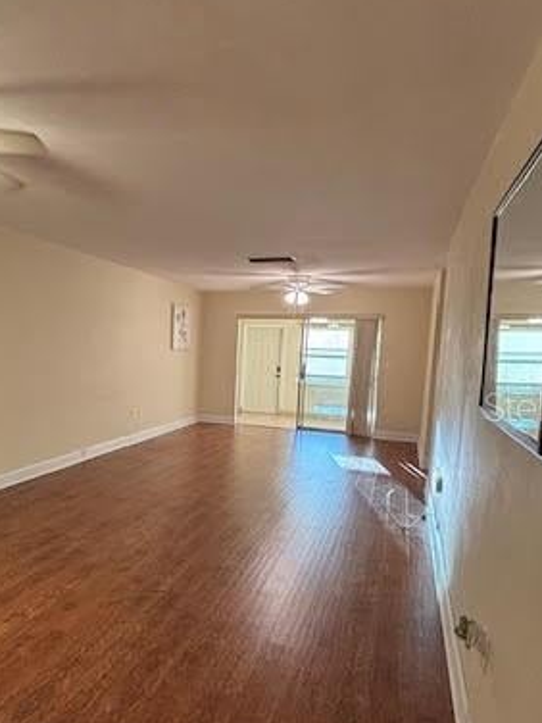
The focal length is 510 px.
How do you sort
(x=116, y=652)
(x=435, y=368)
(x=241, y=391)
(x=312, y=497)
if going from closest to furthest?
(x=116, y=652) → (x=312, y=497) → (x=435, y=368) → (x=241, y=391)

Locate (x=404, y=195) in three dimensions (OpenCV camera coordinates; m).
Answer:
(0.75, -0.96, 3.24)

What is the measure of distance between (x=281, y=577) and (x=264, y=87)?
244 centimetres

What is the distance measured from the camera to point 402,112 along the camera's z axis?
84.5 inches

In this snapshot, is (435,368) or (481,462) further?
(435,368)

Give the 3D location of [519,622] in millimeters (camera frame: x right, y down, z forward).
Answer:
(590, 638, 1272)

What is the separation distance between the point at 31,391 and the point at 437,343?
4.15 meters

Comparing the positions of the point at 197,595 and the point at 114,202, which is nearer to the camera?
the point at 197,595

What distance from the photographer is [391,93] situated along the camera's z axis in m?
1.99

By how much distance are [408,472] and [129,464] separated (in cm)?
307

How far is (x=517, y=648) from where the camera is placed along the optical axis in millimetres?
1261

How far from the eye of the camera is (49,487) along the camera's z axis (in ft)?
14.2

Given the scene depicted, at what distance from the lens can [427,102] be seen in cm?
207

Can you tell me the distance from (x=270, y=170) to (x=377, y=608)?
2350mm

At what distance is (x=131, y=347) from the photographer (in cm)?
619

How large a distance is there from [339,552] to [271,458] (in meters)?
2.67

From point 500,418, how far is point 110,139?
196cm

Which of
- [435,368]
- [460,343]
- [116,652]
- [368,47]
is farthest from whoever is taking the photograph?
[435,368]

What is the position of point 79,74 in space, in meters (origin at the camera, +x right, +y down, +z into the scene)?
(-0.67, -0.98, 1.77)

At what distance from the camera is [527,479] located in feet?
4.44

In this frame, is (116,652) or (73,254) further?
(73,254)

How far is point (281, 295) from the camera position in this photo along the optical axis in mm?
7884

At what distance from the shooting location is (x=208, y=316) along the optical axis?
8287 mm
